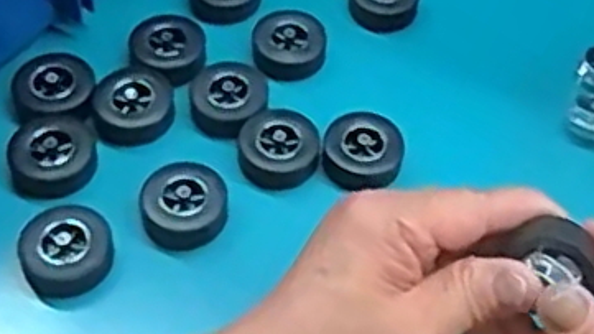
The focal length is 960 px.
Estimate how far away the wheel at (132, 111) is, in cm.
45.7
